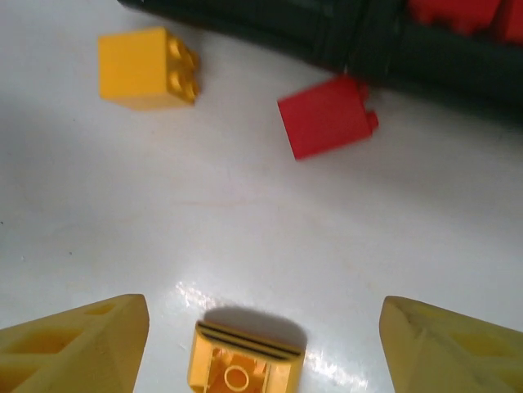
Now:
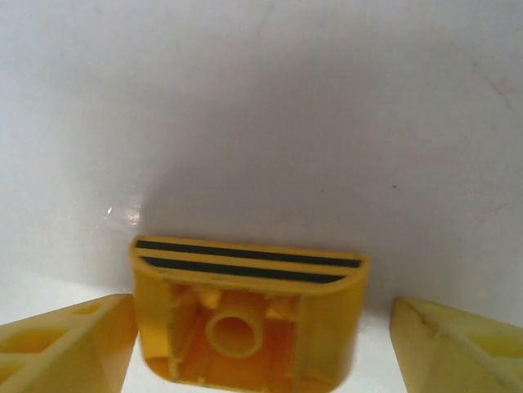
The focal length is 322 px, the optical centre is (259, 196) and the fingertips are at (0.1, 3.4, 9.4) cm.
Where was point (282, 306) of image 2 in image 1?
[260, 368]
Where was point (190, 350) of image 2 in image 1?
[214, 384]
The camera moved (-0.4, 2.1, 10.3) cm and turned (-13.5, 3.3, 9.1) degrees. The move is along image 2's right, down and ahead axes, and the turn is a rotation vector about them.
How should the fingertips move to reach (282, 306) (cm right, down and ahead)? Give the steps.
In image 1: (260, 368)
Lens distortion: small, but there's too little parallax to triangulate reliably
Estimated depth ~ 7.5 cm
Right of the camera = (x - centre x) * depth / focal length = (282 - 259) * 7.5 / 322 = 0.5 cm
Down from the camera = (y - centre y) * depth / focal length = (306 - 196) * 7.5 / 322 = 2.6 cm
Offset = (right, down, depth) - fingertips = (0.5, 2.6, 7.5) - (0.1, 3.4, 9.4) = (0.4, -0.8, -1.9) cm
If I closed now, would that point be between the fingertips? maybe
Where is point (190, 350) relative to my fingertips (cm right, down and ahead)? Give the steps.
In image 1: (214, 384)
Lens distortion: small
Corrected for the turn = (214, 384) rotated by (13.5, -3.3, -9.1) degrees = (222, 300)
Disparity in y = 300 - 350 = -50 px
Pixels from centre = 300 - 196 = 104 px
Depth = (focal length * move down - pixels from centre * move ahead) / disparity = (322 * 2.1 - 104 * 10.3) / (-50) = (676.2 - 1071.2) / (-50) = -395 / (-50) = 7.9 cm
Right of the camera = (x - centre x) * depth / focal length = (190 - 259) * 7.9 / 322 = -1.7 cm
Down from the camera = (y - centre y) * depth / focal length = (350 - 196) * 7.9 / 322 = 3.8 cm
Offset = (right, down, depth) - fingertips = (-1.7, 3.8, 7.9) - (0.1, 3.4, 9.4) = (-1.8, 0.4, -1.5) cm
If I closed now, would that point be between the fingertips? yes
